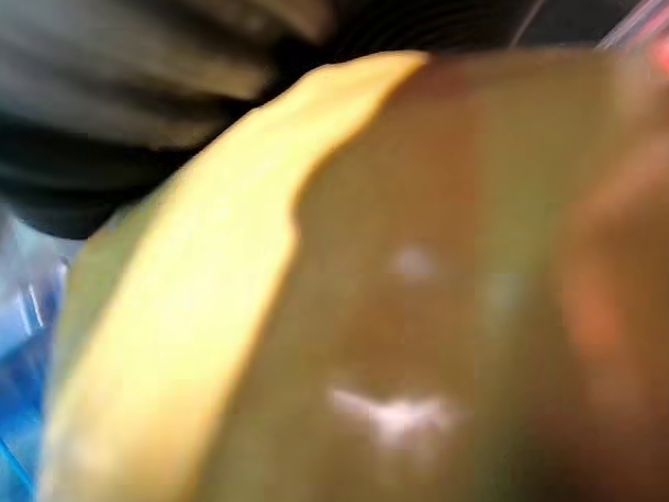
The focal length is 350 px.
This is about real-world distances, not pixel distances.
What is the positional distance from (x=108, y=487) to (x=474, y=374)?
68 mm

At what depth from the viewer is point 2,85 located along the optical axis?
0.241 feet

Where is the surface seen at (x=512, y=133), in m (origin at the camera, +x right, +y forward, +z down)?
(0.029, 0.059, -0.019)

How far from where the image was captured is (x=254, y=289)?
0.197ft

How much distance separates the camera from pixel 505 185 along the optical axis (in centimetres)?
5.5

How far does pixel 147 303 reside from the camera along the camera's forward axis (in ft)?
0.222

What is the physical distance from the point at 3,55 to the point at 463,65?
0.098m

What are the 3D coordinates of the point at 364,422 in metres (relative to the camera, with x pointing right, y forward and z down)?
(0.004, 0.050, 0.025)

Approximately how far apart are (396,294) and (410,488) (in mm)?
37

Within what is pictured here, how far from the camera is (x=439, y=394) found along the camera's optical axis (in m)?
0.063

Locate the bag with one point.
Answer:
[345, 300]

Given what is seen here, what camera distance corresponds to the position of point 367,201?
0.201 ft

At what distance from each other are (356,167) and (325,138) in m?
0.010

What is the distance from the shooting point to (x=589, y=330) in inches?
2.55

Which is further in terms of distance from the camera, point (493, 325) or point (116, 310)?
point (116, 310)

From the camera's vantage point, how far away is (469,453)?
0.199 ft
